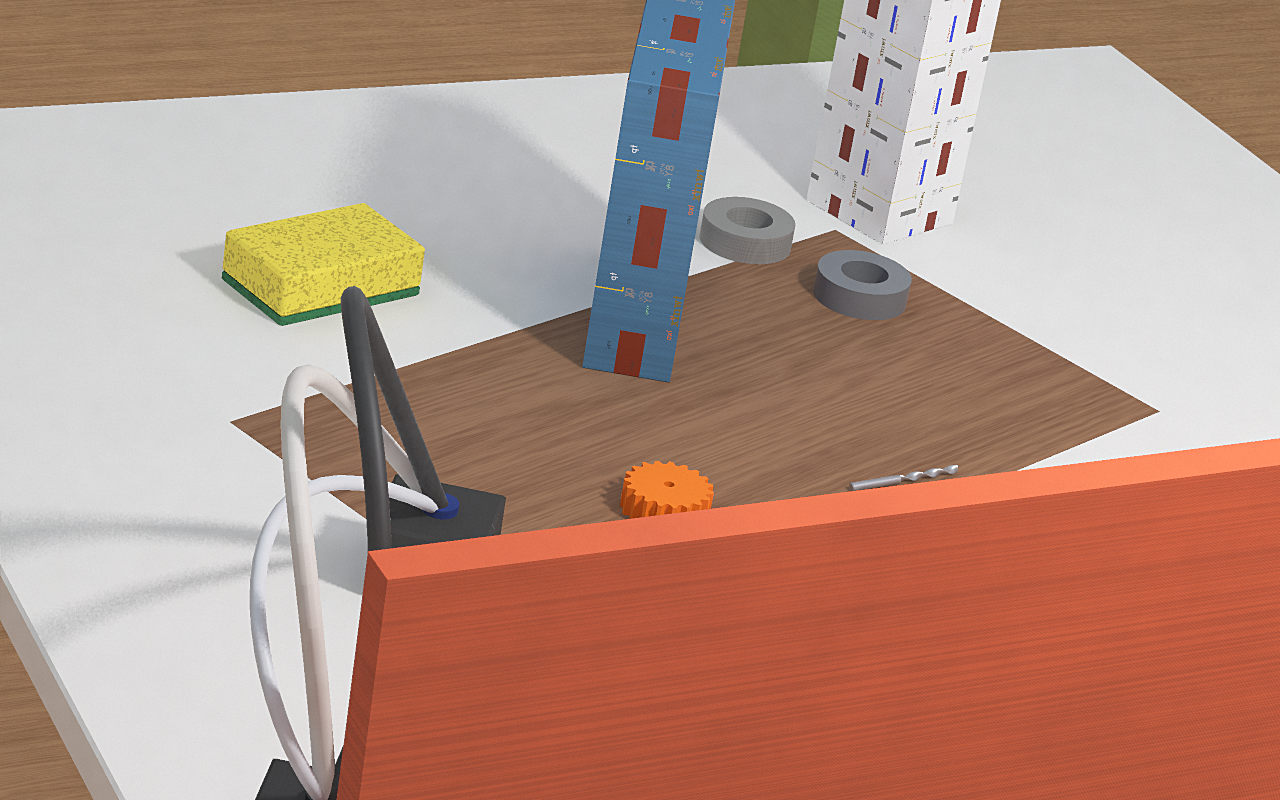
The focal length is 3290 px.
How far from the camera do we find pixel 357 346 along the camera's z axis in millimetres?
1496

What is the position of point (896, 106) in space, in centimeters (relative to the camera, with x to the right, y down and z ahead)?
(17.2, -19.7, 220.6)

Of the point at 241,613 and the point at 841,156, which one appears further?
the point at 841,156

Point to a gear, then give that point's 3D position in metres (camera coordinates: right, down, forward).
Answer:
(664,490), at (0.014, 0.052, 1.878)

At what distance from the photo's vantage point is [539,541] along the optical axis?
4.125ft

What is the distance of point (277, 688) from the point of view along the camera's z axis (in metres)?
1.496

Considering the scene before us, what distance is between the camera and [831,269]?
2158 millimetres

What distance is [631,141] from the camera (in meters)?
1.954

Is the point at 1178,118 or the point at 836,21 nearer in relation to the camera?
the point at 1178,118

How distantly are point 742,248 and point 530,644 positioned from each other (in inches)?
37.32

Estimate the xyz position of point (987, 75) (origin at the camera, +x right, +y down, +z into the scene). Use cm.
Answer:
(26.9, -25.1, 254.1)

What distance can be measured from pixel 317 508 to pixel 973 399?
1.499 feet

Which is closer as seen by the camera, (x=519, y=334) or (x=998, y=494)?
(x=998, y=494)

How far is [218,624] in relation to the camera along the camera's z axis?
1725 millimetres

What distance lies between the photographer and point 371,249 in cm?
205.2

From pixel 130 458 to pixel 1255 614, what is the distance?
69.9 centimetres

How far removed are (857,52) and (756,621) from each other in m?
0.971

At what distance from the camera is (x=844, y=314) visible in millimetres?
2145

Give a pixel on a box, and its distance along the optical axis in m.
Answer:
[657, 187], 1.967 m
